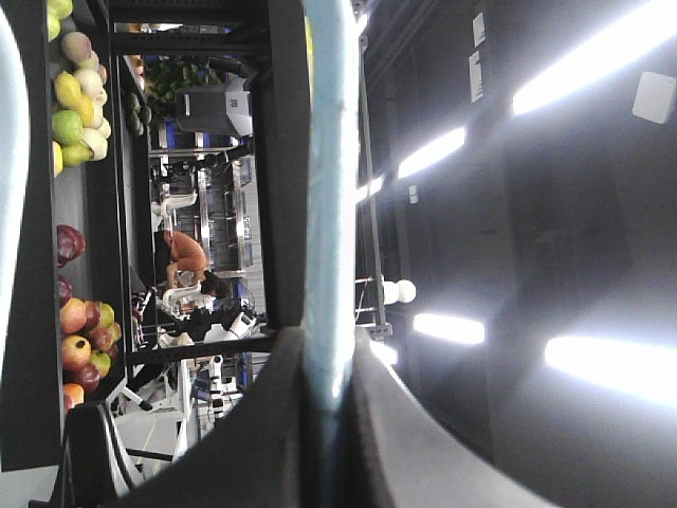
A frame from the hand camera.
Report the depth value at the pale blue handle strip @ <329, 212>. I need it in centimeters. The camera is 8.7cm from the pale blue handle strip @ <329, 212>.
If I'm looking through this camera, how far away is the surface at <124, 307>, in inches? Looks like 63.4in.
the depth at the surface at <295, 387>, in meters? I'd say 0.090m.
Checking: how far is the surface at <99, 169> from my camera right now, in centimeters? The camera is 155.9cm from the surface at <99, 169>.
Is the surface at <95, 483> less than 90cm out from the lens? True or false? True
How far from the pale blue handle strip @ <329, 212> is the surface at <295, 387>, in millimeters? About 31mm.
